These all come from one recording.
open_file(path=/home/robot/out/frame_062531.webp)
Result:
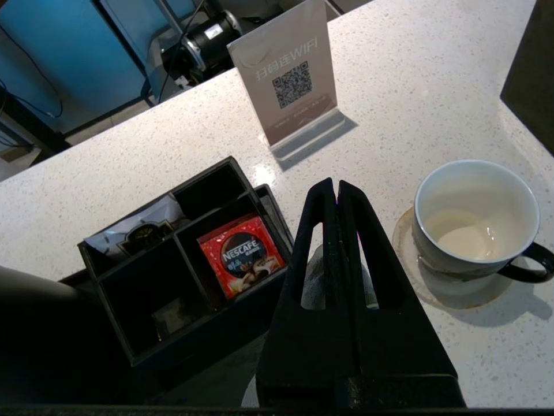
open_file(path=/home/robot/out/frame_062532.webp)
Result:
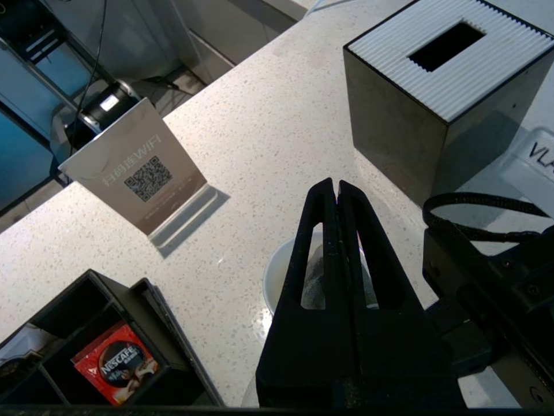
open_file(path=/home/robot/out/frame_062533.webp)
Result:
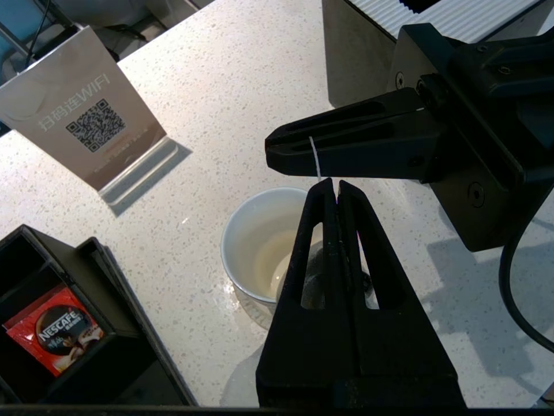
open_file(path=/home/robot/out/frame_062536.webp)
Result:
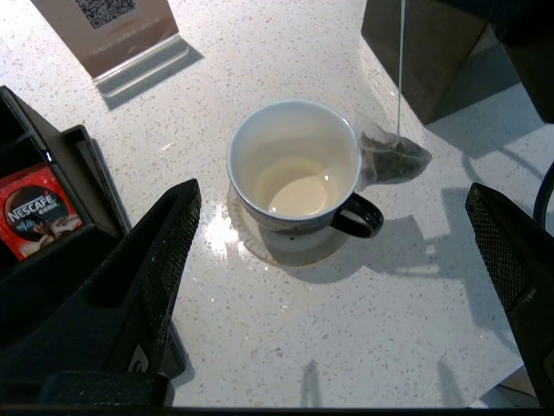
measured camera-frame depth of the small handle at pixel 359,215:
26.1 cm
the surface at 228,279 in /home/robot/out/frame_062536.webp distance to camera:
32.6 cm
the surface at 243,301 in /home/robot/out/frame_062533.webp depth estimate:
35.9 cm
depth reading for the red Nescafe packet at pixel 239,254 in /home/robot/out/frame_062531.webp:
35.9 cm
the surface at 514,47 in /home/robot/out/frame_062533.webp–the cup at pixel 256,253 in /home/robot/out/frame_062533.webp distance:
23.6 cm
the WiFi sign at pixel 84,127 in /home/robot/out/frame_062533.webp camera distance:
36.6 cm
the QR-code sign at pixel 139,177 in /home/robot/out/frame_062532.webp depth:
41.0 cm
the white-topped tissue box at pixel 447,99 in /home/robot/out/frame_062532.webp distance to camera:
29.0 cm
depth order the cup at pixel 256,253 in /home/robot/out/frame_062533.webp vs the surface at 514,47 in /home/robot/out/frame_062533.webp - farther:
The cup at pixel 256,253 in /home/robot/out/frame_062533.webp
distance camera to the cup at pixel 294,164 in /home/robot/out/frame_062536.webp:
32.3 cm
